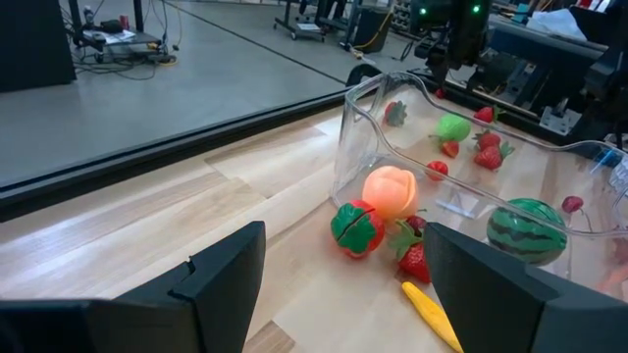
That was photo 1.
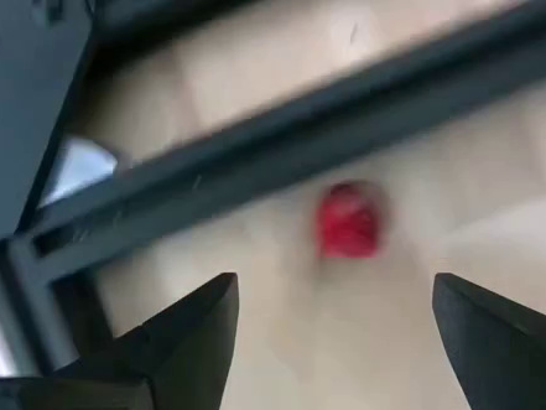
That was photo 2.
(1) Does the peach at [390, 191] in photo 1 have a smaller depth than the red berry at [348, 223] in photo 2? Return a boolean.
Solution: False
